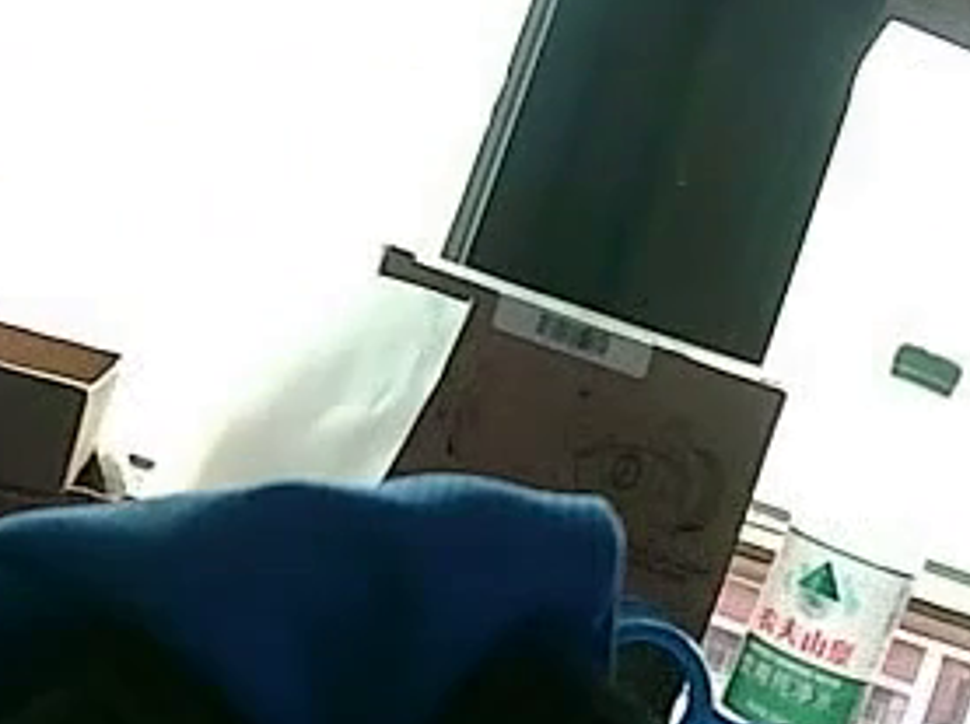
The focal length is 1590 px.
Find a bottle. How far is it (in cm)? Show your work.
Pixel: (856, 543)
Endpoints: (790, 528), (923, 561)
Span in the image = sqrt((923 - 790)**2 + (561 - 528)**2) = 137 px
True span ~ 5.9 cm
Distance from the camera = focal length * true span / span in the image = 1590 * 5.9 / 137 = 68.5 cm
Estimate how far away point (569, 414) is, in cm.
66.5
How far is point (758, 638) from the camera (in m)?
0.717
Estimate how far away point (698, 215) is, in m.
0.817
